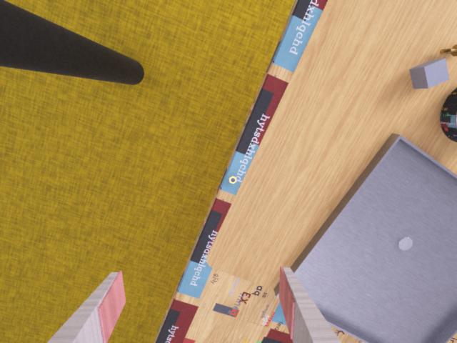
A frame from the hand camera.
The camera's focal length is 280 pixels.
**how far in front of the tool tip is the coin seen at (405, 243), along the approach
In cm, please. Leave out the unit.**
26.6

**In the wrist camera's image, what's the vertical gap between the bolt seen at (450, 51) and the gripper's pointing direction, in cm?**
up 13.7

**Forward gap along the gripper's pointing direction between gripper tips and the block seen at (429, 73), in cm? Leave out the unit.**
24.5

